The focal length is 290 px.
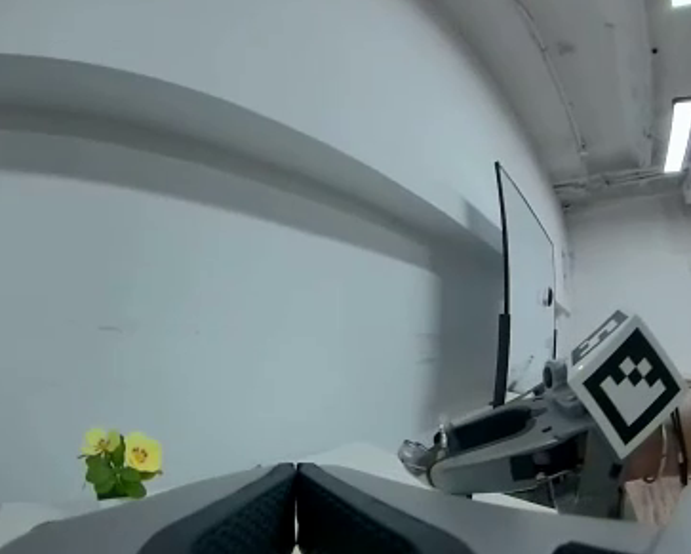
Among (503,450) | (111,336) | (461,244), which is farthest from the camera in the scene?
(461,244)

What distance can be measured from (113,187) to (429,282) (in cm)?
110.8

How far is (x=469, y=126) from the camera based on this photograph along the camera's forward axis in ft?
4.61

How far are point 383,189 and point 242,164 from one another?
1.365 ft

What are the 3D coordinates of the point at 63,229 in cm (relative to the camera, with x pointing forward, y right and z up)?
(38.3, -51.3, 11.0)

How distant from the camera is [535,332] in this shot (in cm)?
130.7

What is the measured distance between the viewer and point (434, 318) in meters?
1.21

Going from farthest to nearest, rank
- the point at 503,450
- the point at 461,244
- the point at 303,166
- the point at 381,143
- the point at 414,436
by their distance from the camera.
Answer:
the point at 461,244
the point at 414,436
the point at 381,143
the point at 303,166
the point at 503,450

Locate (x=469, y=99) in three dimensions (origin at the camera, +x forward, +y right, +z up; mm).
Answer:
(1521, 721, 1009)

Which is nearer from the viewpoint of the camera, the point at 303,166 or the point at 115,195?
the point at 115,195

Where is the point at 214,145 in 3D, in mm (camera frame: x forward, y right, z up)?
(617, -299, 322)

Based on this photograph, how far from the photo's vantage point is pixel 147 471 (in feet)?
0.83

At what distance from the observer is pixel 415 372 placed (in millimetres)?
1085

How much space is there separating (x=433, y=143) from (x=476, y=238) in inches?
18.04

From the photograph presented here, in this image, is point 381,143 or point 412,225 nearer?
point 381,143

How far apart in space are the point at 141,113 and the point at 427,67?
121.8cm

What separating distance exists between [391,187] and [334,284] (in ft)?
1.09

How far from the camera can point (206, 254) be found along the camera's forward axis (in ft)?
1.90

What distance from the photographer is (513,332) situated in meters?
0.99

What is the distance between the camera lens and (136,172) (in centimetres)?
49.0

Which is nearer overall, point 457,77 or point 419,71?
point 419,71

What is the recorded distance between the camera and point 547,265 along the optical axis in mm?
1662

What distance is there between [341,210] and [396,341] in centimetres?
49.1
